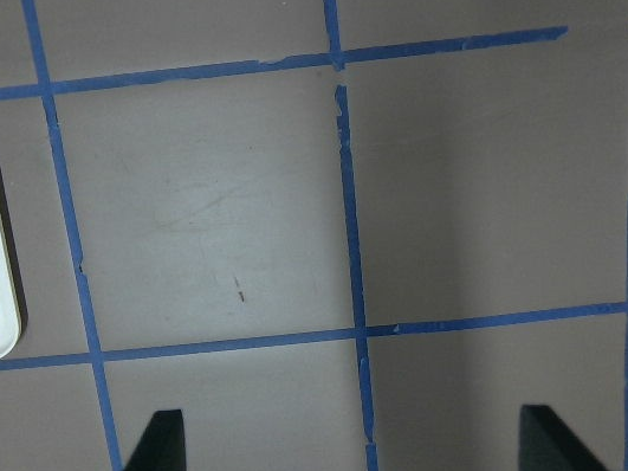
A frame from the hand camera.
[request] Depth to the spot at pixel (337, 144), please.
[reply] Approximately 0.46 metres.
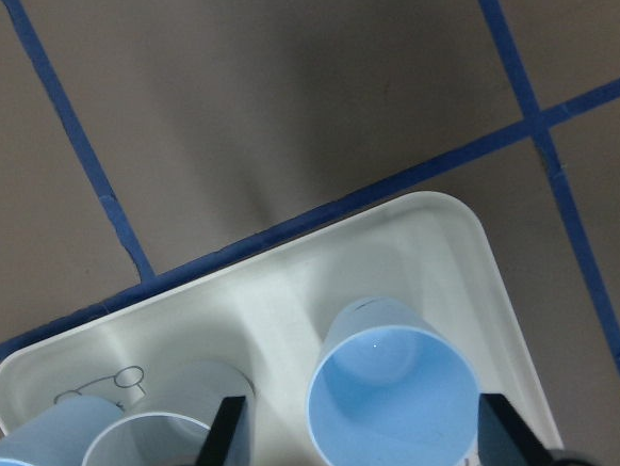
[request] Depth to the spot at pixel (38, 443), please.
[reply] Approximately 0.24 metres.
